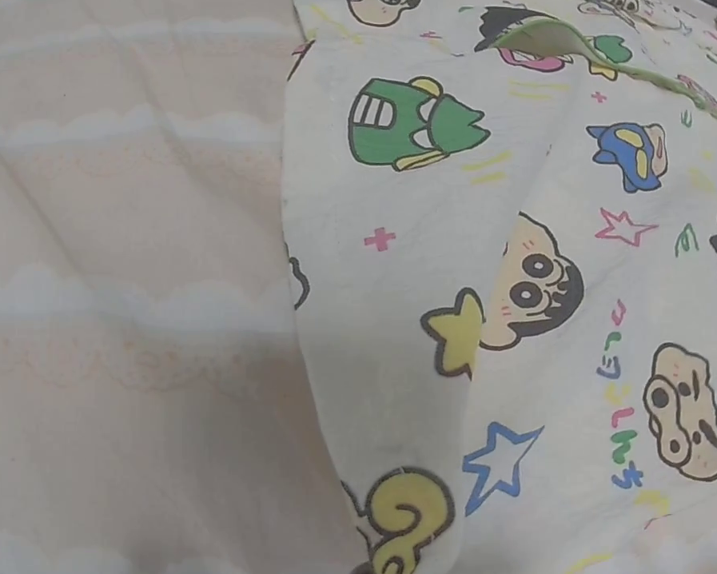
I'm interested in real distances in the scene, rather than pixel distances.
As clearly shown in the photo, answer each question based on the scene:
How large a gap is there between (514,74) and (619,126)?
2.35 inches

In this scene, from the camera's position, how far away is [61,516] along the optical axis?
3.33 inches

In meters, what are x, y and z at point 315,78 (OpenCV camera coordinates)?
(-0.018, -0.083, 0.158)

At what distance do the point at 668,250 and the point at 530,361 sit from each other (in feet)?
0.292

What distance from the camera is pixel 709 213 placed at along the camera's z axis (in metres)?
0.161

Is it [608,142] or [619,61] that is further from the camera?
[619,61]

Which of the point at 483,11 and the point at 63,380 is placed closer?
the point at 63,380

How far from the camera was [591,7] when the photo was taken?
0.245 metres

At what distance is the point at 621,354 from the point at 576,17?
0.770ft

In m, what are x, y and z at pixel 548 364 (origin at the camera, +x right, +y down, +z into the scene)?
(0.057, 0.022, 0.115)

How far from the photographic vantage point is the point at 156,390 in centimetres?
10.1

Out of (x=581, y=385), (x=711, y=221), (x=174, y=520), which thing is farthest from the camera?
(x=711, y=221)

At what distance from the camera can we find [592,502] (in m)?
0.100

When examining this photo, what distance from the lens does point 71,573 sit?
0.079 metres

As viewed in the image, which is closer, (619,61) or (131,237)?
(131,237)

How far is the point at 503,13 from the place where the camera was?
196mm

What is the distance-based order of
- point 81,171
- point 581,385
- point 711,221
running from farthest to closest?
point 711,221, point 81,171, point 581,385

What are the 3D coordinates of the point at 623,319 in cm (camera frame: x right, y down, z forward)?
(9.1, 0.9, 12.6)

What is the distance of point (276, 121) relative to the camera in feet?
0.506

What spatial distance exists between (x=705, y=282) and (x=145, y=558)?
0.219 meters

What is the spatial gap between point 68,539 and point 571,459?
14.1 cm

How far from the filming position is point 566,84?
0.563ft

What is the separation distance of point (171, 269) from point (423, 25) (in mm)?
170
